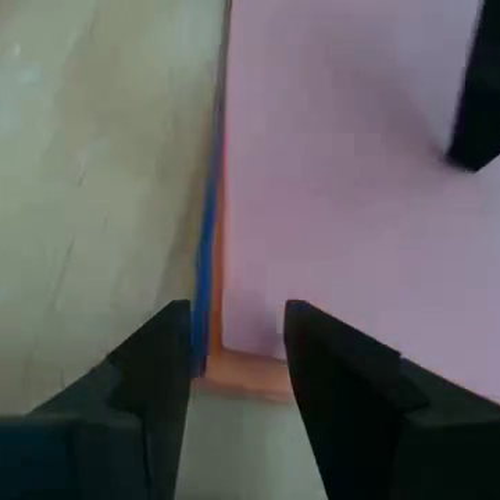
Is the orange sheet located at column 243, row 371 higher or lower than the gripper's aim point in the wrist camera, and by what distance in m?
0.015 m down
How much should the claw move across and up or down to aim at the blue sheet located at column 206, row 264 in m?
0.008 m to the left and 0.009 m up
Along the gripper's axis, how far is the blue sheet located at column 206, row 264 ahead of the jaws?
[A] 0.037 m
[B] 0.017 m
[B] 0.017 m
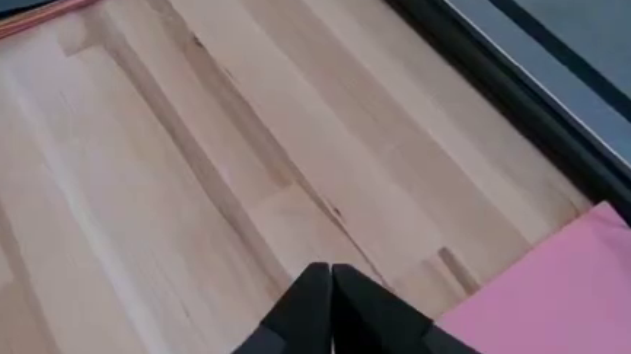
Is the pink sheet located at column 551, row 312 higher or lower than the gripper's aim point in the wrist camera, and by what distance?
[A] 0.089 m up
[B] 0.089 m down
[B] 0.089 m down
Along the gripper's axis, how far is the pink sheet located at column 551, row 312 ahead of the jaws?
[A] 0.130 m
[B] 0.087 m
[A] 0.130 m
